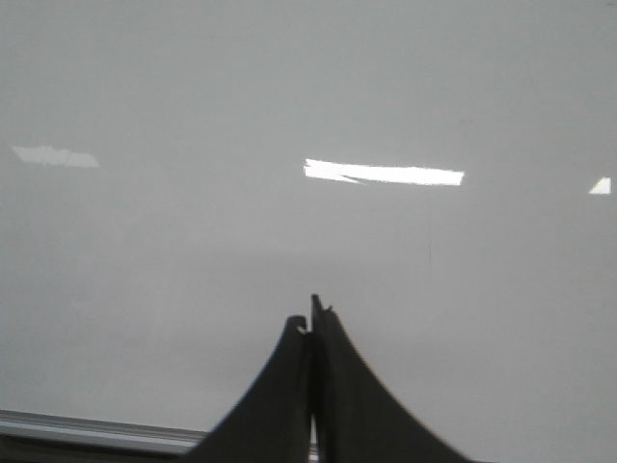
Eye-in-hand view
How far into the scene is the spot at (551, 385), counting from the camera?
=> 13.0 inches
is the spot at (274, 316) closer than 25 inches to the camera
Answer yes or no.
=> Yes
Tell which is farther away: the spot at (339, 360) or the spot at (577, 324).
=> The spot at (577, 324)
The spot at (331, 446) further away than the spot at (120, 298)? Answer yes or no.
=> No
